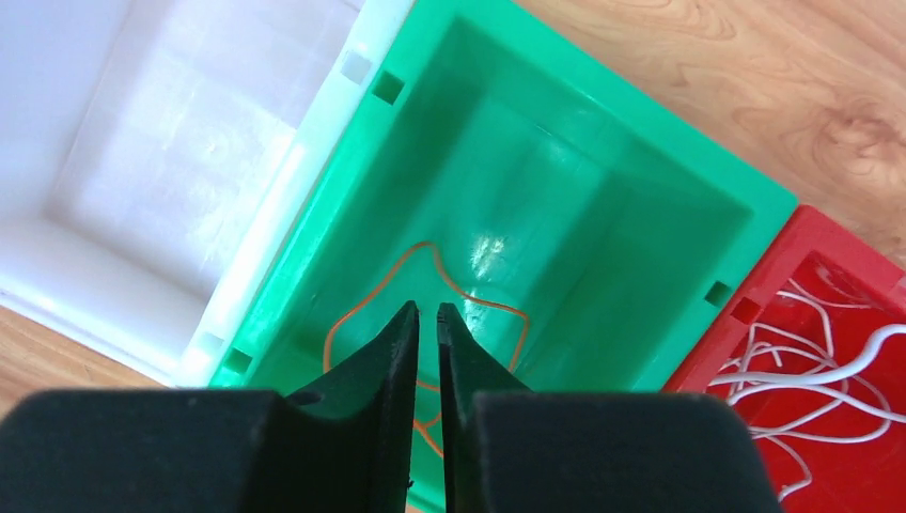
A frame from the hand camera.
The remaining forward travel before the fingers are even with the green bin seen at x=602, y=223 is 6.2 cm.
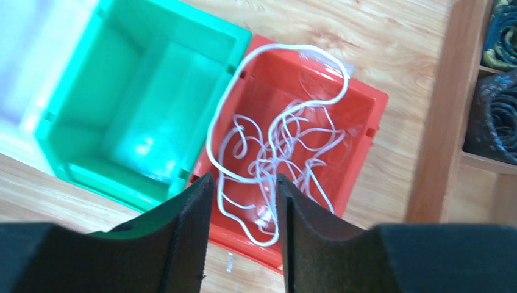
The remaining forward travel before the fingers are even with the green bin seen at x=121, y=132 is 10.4 cm.
